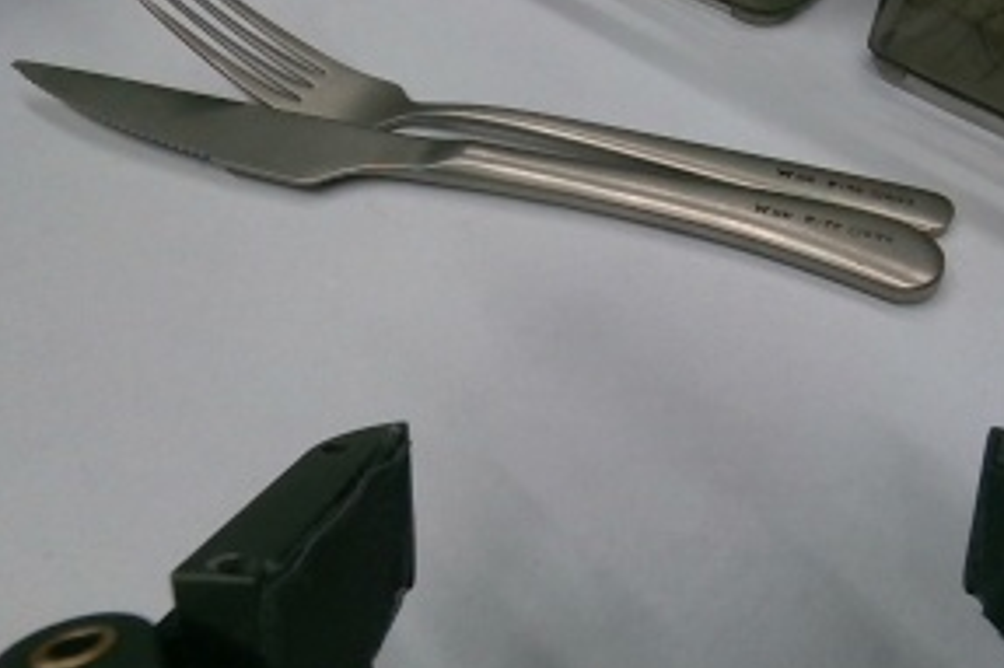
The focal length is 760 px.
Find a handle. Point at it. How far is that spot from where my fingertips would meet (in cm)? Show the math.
Where the fingertips would meet: at (675, 453), depth ~ 11.2 cm
Handle: at (844, 243), depth ~ 15.2 cm
Ahead = object depth - fingertip depth = 15.2 - 11.2 = 4.0 cm
Right of the fingertips ~ 3.7 cm
Down from the fingertips ~ -4.0 cm
Distance = sqrt(ahead**2 + right**2 + down**2) = sqrt(4.0**2 + 3.7**2 + (-4.0)**2) = 6.8 cm
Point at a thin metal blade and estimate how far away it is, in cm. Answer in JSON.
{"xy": [274, 145], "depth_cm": 17.6}
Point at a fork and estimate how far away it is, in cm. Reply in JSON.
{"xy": [288, 75], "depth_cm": 19.4}
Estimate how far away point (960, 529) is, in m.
0.122
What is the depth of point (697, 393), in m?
0.138
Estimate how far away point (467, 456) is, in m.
0.134
